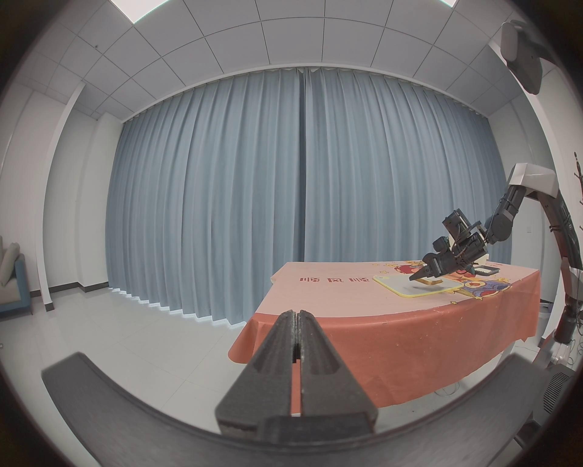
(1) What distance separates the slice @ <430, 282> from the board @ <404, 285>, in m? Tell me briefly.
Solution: 0.09 m or so.
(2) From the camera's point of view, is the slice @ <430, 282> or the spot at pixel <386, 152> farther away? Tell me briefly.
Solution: I'd go with the spot at pixel <386, 152>.
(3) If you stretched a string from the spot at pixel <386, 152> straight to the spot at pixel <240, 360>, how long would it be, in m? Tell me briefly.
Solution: I get 1.74 m.
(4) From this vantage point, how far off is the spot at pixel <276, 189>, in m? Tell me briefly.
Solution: Approximately 1.33 m.
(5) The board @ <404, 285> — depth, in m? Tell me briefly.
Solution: Roughly 0.39 m.
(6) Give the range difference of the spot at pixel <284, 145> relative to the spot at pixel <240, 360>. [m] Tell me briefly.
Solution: About 1.07 m.
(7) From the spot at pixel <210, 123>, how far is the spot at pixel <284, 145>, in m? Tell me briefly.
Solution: About 0.95 m.
